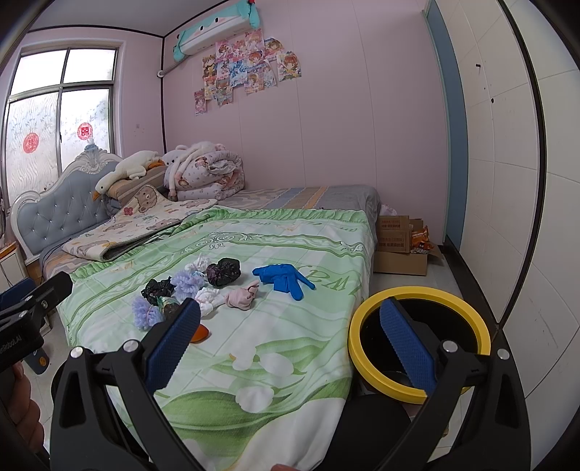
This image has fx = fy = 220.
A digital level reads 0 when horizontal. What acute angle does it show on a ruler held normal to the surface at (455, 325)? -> 10°.
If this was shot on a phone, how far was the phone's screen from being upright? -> 20°.
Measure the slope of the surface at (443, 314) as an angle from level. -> 79°.
